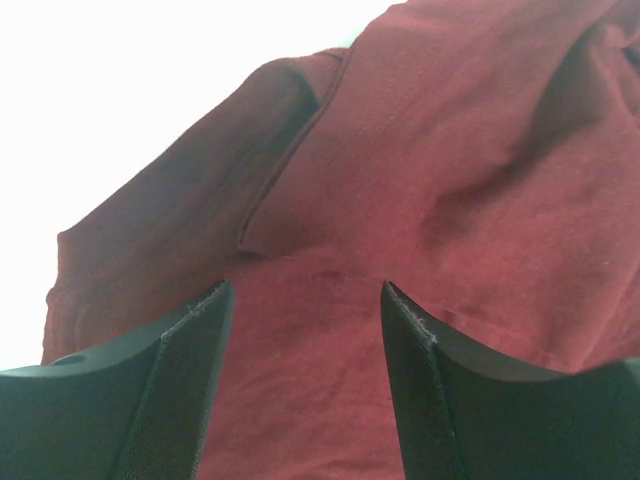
How far apart, point to point, are the maroon shirt seen at x=421, y=180 and pixel x=3, y=253? Measure in cm. Answer: The distance is about 15.7 cm.
Need the farther of pixel x=3, y=253 and the maroon shirt seen at x=421, y=180 from the camera. Answer: the maroon shirt seen at x=421, y=180
Tell me whether pixel x=392, y=90 is closer to the camera than pixel x=216, y=363. (yes/no) Answer: No
Which is nearer to the camera, would you say: pixel x=576, y=278 or pixel x=17, y=246? Answer: pixel x=17, y=246
Not the pixel distance, the real one: how far is pixel x=392, y=90 from pixel x=17, y=246? Measure in cm. Answer: Approximately 14.1 cm.
Quick one: depth of pixel x=286, y=46? Measure in cm. Answer: I'd estimate 14.1 cm.
